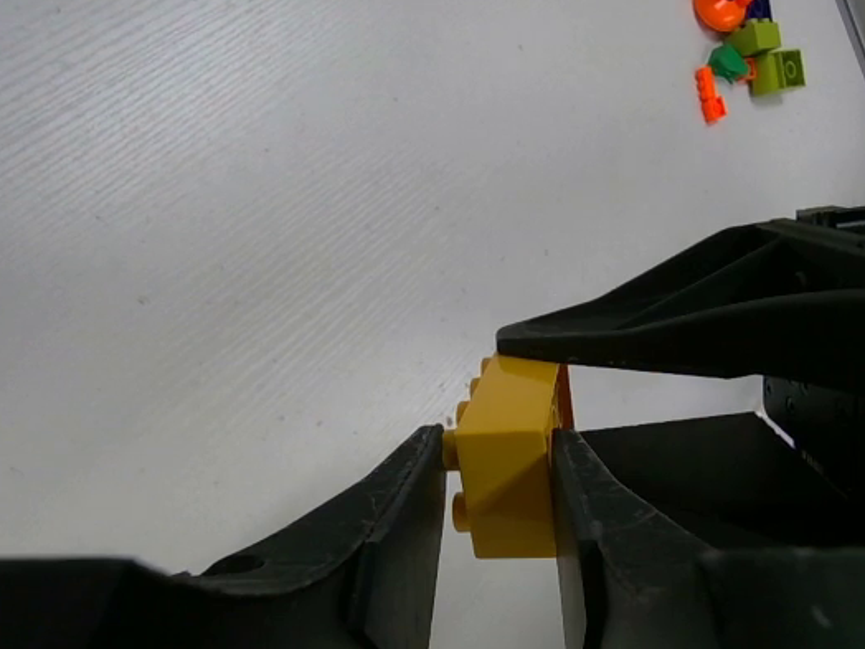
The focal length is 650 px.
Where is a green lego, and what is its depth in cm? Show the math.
Location: (756, 38)
Edge pixels: (733, 44), (777, 30)
Apparent span = √((777 - 733)² + (44 - 30)²) = 46 px
Physical span ≈ 3.6 cm
Depth = focal length · physical span / apparent span = 650 · 3.6 / 46 = 50.9 cm
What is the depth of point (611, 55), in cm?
45.2
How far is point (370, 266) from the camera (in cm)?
35.7
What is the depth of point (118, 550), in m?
0.293
